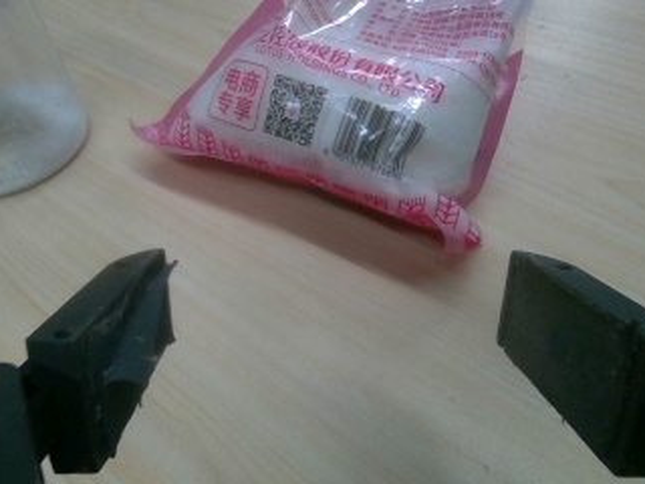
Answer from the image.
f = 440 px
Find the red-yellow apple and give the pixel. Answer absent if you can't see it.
absent

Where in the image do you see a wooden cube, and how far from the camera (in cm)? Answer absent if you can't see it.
absent

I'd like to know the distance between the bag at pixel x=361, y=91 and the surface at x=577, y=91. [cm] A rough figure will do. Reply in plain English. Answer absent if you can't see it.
I get 15 centimeters.

